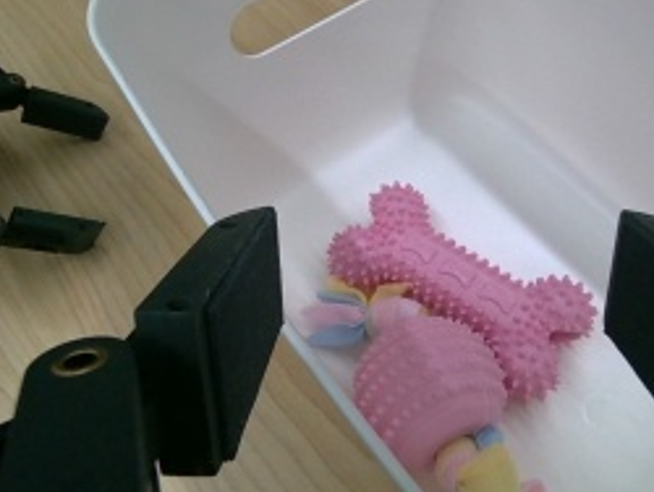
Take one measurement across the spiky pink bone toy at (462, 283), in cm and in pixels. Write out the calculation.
Real size ≈ 9.7 cm
Endpoints: (373, 222), (557, 347)
Apparent size = √((557 - 373)² + (347 - 222)²) = 222 px
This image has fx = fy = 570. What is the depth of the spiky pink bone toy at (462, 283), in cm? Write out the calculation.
Depth = focal length × real size / apparent size = 570 × 9.7 / 222 = 24.9 cm
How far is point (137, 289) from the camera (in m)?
0.287
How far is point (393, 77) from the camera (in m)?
0.303
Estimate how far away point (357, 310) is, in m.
0.251
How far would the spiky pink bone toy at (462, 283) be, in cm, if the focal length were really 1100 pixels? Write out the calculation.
Depth = focal length × real size / apparent size = 1100 × 9.7 / 222 = 48.1 cm
